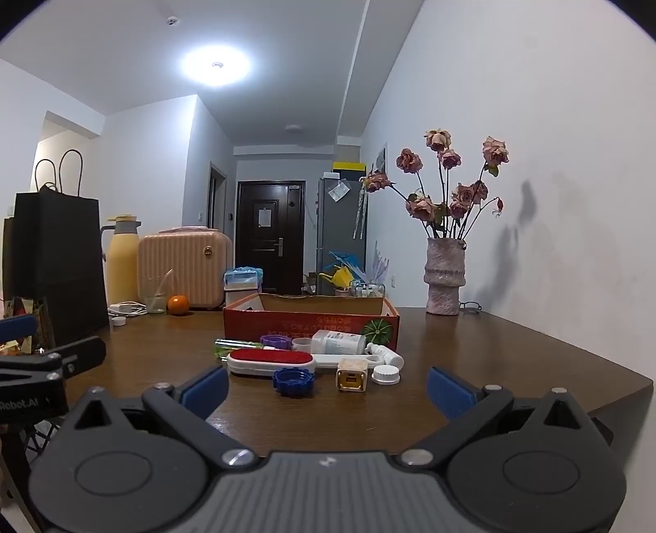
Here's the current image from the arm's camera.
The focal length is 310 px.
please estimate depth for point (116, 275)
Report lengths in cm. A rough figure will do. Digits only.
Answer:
81
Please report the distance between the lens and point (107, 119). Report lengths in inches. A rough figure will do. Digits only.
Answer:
99
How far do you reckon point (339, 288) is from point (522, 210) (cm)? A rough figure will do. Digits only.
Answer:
239
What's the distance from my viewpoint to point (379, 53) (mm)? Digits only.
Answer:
1830
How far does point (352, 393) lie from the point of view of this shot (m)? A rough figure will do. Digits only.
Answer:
0.38
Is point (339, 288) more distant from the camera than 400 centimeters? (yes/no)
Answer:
no
